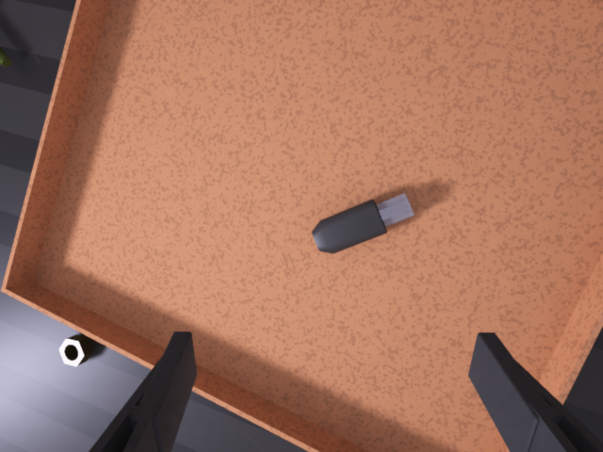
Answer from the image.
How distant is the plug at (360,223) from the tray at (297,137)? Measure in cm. 5.8 cm.
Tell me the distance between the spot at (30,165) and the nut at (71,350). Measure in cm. 12.3 cm.
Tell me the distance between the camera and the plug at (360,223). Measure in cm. 18.6 cm.
